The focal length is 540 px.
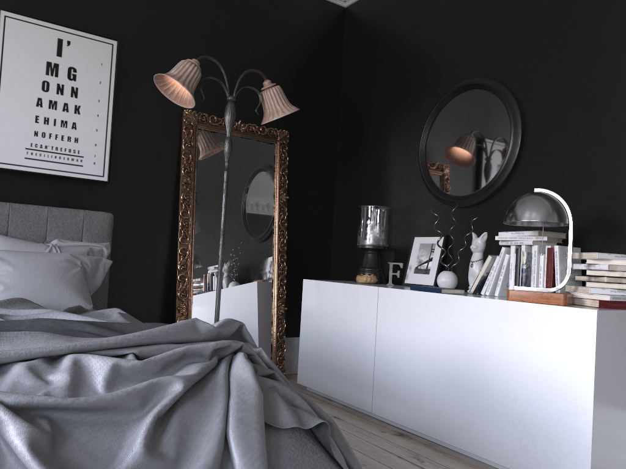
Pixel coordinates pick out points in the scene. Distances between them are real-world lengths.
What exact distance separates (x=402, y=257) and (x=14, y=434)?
344 cm

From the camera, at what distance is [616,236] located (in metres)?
3.00

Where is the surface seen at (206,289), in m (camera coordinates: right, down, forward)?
(-0.85, 0.36, 4.33)

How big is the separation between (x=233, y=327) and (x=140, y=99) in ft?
8.80

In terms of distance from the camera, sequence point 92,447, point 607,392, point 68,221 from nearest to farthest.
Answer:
point 92,447 → point 607,392 → point 68,221

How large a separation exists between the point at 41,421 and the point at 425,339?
2313mm

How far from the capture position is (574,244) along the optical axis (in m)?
3.20

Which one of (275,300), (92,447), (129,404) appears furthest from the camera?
(275,300)

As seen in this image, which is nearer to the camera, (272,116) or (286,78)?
(272,116)

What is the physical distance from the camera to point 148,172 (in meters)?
4.22

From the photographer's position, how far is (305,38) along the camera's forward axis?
198 inches

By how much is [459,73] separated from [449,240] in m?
1.25

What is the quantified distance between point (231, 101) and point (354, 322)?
70.9 inches

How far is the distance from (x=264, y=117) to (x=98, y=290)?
175cm

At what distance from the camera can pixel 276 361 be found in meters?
4.61

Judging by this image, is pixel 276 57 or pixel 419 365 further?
pixel 276 57

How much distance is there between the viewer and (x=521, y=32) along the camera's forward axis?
3604 mm

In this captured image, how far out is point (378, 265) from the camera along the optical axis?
14.3 ft

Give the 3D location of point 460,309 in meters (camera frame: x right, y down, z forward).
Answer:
(0.83, 0.36, 3.04)

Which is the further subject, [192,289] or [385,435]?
[192,289]

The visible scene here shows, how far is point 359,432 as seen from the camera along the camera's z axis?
3.31m

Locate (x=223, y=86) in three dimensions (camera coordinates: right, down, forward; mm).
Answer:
(-637, -1131, 3853)

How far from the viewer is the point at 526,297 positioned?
2.73 m
